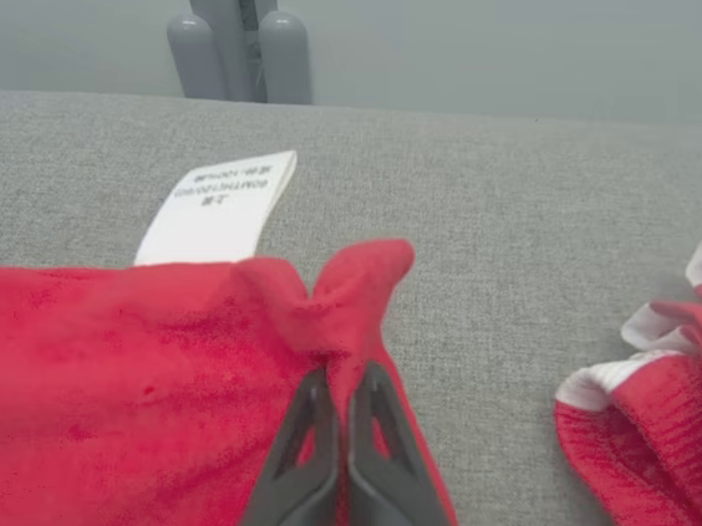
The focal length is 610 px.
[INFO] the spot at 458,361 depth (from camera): 17.3 centimeters
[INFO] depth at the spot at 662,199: 21.7 centimeters
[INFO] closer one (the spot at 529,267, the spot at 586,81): The spot at 529,267
